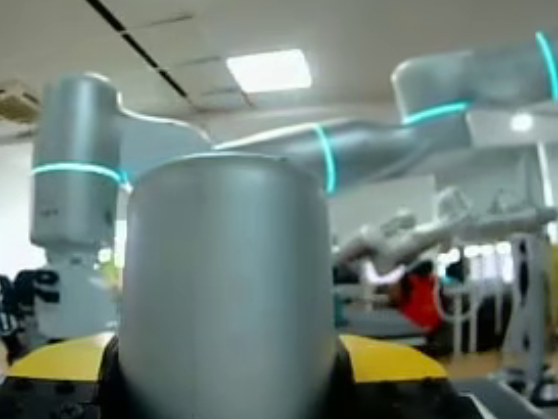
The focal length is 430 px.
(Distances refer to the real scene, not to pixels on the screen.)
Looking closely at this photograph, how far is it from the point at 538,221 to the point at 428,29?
1.723 metres

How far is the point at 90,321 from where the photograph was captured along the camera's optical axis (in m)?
0.381

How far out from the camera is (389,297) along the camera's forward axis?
14.982ft

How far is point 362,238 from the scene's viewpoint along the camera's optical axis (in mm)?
1729

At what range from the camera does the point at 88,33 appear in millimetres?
2696

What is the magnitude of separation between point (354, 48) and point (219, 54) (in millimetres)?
1050

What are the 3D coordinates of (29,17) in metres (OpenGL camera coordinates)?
(-1.694, 1.282, -2.385)

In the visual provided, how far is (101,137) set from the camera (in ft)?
1.366

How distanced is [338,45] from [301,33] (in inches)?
13.20

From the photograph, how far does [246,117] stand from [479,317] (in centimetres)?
331.7

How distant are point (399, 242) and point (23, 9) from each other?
2.670 m

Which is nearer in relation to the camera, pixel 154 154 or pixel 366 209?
pixel 154 154

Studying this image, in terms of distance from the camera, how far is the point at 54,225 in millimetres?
383

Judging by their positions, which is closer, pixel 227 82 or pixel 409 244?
pixel 409 244

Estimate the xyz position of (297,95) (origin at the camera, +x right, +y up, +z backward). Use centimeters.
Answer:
(18.1, 105.8, -393.4)

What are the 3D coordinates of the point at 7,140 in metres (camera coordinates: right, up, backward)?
(-3.368, 0.788, -4.579)

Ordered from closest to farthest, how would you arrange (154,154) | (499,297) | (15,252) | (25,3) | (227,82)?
1. (154,154)
2. (25,3)
3. (227,82)
4. (499,297)
5. (15,252)

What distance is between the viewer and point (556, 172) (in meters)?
5.080

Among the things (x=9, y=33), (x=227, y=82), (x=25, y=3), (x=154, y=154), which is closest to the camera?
(x=154, y=154)

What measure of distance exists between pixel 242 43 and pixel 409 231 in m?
2.055

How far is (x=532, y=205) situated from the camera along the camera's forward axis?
1.853 meters

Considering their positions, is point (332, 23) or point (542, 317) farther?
point (332, 23)

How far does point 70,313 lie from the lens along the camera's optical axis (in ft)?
1.219
